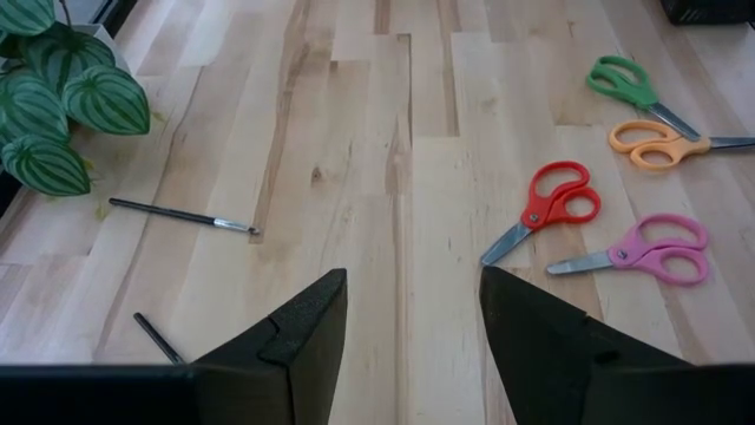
To pass between the handle seen at <632, 92> and the thin black-handled brush seen at <216, 222> without going around either, which side of the handle seen at <632, 92> should the fingers skim past, right or left? Format: JSON
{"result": "left"}

Sweeping across the picture rightward, which of the thin black-handled brush seen at <216, 222> or the handle seen at <632, 92> gets touched first? Format: JSON
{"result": "the thin black-handled brush"}

Trimming the picture strip by strip from its top, does the handle seen at <632, 92> survive longer than the thin black-handled brush seen at <216, 222>? Format: JSON
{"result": "no"}

